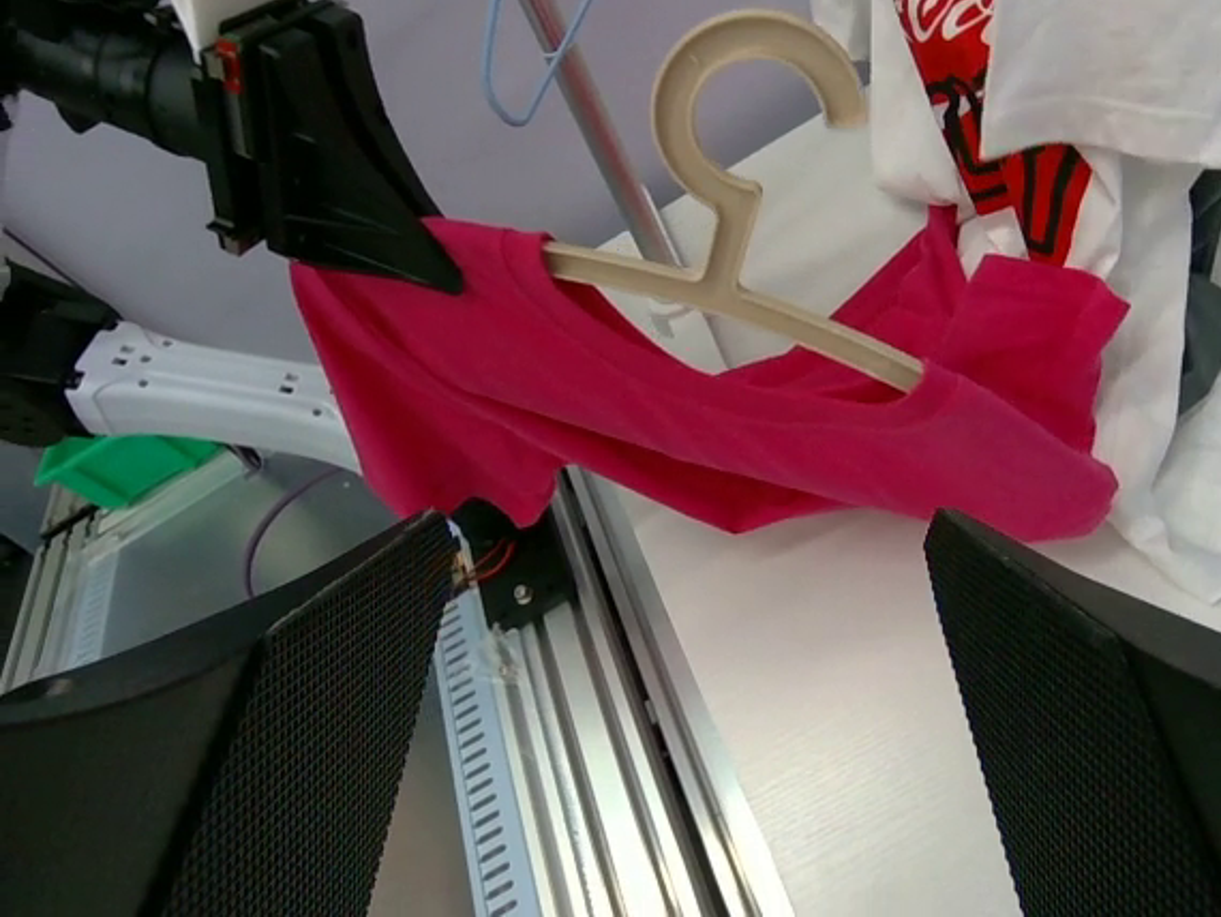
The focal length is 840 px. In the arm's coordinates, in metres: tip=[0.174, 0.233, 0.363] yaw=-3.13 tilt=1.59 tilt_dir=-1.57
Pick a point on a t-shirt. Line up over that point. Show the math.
T-shirt: pixel (493, 386)
Spot straight below the gripper: (967, 909)
Offset right in the picture ≈ -0.158 m
Offset up in the picture ≈ 0.203 m
Picture right, in the arm's axes = (cos(yaw), sin(yaw)) = (cos(-3.13), sin(-3.13)) = (-1.000, -0.012)
Picture up, in the arm's axes = (-sin(yaw), cos(yaw)) = (0.012, -1.000)
Move = offset right * picture right + offset up * picture up = -0.158 * (-1.000, -0.012) + 0.203 * (0.012, -1.000) = (0.160, -0.201) m
New position = tip + move = (0.174, 0.233) + (0.160, -0.201) = (0.334, 0.032) m
Distance to move = sqrt(0.160^2 + (-0.201)^2) = 0.257 m
Already lined up (within 0.02 m)? 0.257 >= 0.02, so no
